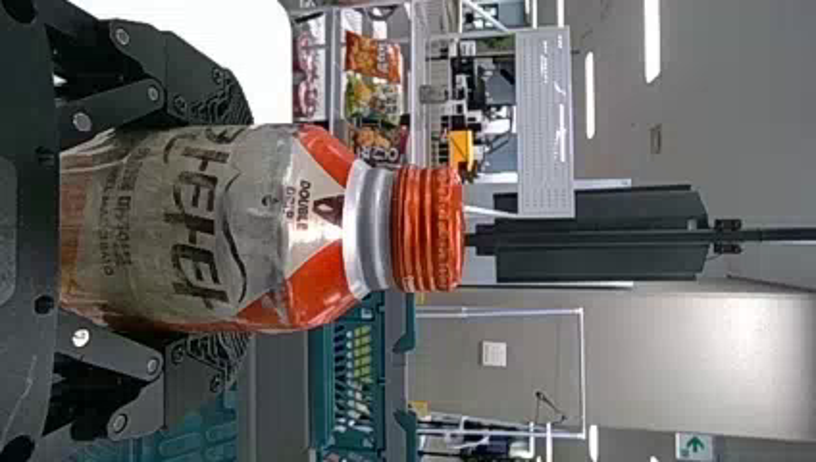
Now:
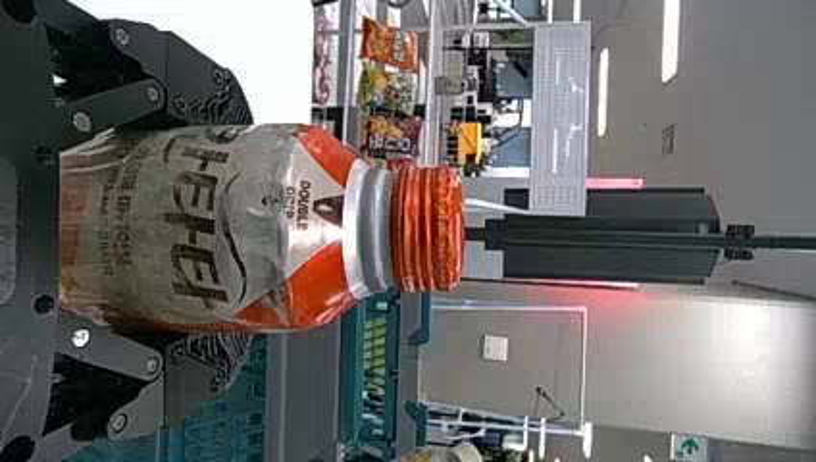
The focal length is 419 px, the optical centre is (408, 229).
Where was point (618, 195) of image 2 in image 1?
[607, 195]
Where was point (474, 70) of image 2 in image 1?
[462, 79]
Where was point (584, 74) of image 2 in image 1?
[566, 77]
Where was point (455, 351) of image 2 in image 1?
[453, 359]
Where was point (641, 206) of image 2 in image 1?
[630, 205]
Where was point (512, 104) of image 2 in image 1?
[502, 111]
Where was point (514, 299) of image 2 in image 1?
[510, 304]
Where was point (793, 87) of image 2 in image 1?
[773, 83]
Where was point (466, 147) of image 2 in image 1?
[458, 155]
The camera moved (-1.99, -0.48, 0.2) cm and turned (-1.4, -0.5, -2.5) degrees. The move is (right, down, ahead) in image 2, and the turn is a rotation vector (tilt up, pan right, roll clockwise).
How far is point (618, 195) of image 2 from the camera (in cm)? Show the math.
Match in image 1: (607, 195)
Lens distortion: small
Without the rotation = (607, 195) rotated by (1.4, 0.5, 2.5) degrees = (613, 193)
Parallax in x = 613 - 618 = -5 px, too small to triangulate
Estimated depth ≈ 150.6 cm
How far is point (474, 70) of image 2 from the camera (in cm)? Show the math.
Match in image 1: (462, 79)
Lens distortion: small
Without the rotation = (462, 79) rotated by (1.4, 0.5, 2.5) degrees = (473, 70)
Parallax in x = 473 - 474 = -1 px, too small to triangulate
Estimated depth ≈ 799.5 cm
